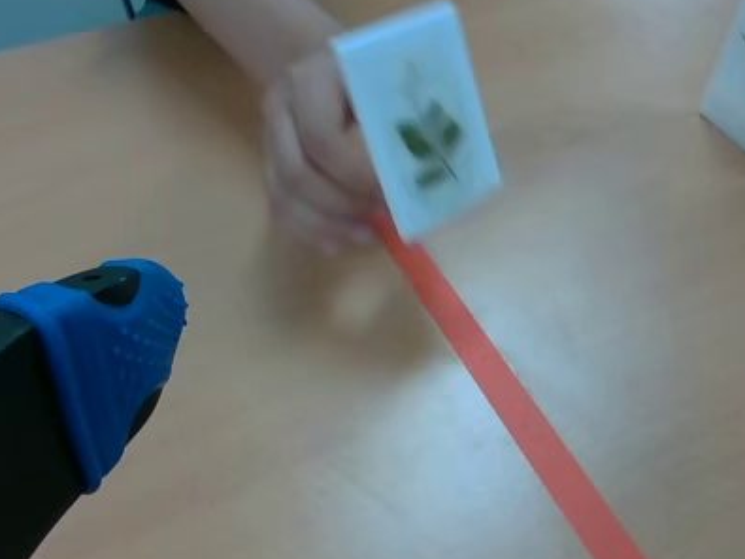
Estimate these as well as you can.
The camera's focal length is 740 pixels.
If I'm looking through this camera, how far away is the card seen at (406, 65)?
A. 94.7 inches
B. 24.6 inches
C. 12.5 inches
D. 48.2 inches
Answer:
C
